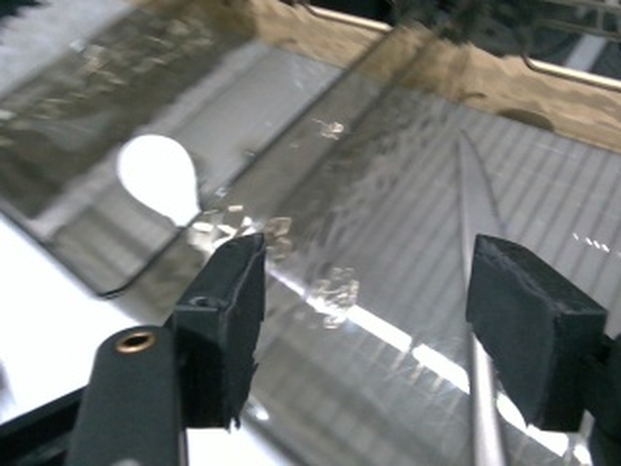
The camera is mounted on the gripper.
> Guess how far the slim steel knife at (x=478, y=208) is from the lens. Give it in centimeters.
24.0cm.
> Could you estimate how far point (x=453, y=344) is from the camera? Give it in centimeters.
20.0cm.
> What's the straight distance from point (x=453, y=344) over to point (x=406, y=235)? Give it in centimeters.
6.6cm.
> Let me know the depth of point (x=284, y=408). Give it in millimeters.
199mm.
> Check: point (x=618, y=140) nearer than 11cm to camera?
No.
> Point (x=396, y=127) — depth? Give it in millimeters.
233mm.
